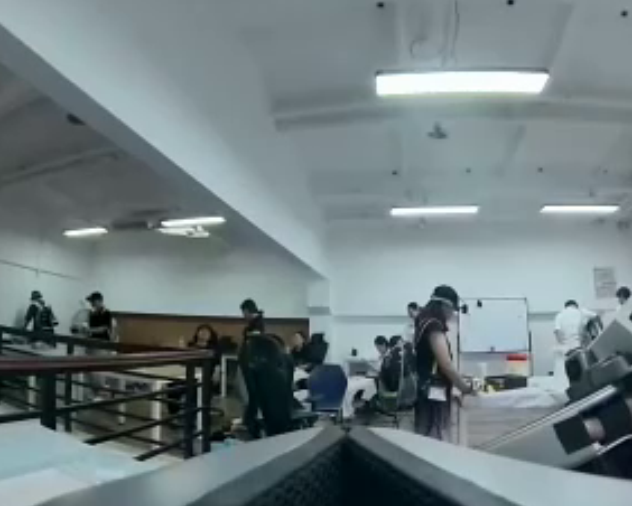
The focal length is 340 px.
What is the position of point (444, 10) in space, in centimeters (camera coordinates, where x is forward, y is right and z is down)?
(239.1, 104.9, -207.9)

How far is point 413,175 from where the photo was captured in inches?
194.06

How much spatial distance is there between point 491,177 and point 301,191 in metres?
2.92

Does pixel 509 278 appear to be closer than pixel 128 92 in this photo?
No

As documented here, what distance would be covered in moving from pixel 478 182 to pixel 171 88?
4486 millimetres

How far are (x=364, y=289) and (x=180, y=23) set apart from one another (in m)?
4.84

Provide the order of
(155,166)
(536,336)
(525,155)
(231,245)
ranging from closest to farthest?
1. (155,166)
2. (525,155)
3. (536,336)
4. (231,245)

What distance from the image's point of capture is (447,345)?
1.99 meters

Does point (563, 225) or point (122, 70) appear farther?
point (563, 225)

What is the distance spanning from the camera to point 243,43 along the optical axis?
2910 mm

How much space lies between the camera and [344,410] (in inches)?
149.66

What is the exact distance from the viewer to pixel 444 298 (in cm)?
227.6

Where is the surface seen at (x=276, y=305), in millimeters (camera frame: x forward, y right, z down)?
(6100, -719, 956)

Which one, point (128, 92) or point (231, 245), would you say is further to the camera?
point (231, 245)

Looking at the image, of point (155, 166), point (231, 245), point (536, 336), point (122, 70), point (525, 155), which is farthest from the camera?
point (231, 245)

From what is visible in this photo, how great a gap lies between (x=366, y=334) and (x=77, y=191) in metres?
5.79

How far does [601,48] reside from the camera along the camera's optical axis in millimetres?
2353

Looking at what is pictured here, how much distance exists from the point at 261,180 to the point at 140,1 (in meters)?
2.07

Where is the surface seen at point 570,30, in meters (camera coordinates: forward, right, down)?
(2.285, 2.279, -2.088)

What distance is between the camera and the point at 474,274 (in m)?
5.50

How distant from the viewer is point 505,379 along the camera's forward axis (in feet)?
7.16

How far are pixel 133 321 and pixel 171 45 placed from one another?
5.81 meters

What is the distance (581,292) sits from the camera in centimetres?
499.5
